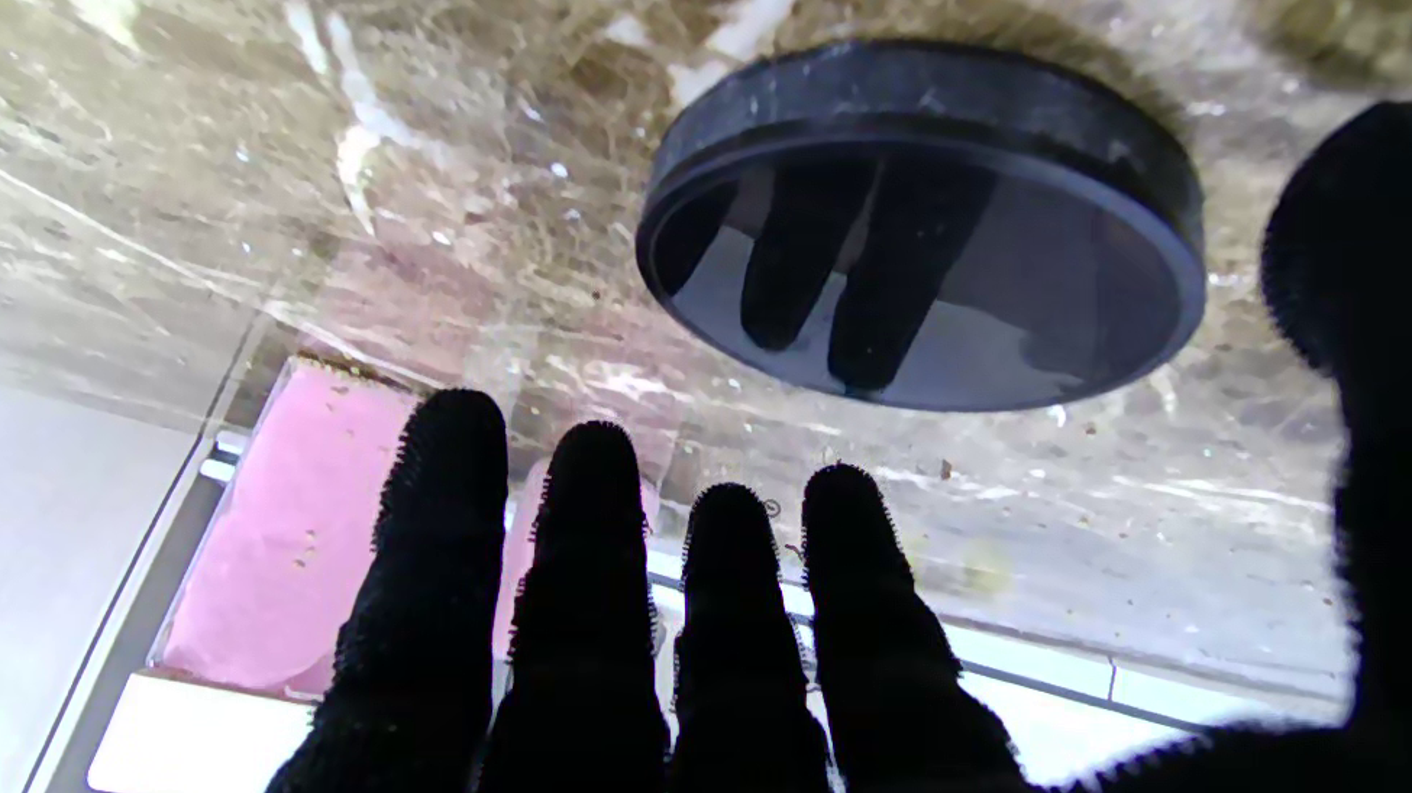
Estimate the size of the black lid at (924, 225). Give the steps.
True size ≈ 7.5 cm
Edges: (645, 200), (1201, 250)
Size in pixels = √((1201 - 645)² + (250 - 200)²) = 558 px
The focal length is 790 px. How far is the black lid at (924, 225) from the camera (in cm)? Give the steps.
Distance from the camera = focal length · true size / size in pixels = 790 · 7.5 / 558 = 10.6 cm
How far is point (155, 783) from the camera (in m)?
0.223
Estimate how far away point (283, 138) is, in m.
0.146
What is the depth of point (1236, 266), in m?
0.122
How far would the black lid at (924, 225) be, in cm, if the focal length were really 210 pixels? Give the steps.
Distance from the camera = focal length · true size / size in pixels = 210 · 7.5 / 558 = 2.8 cm
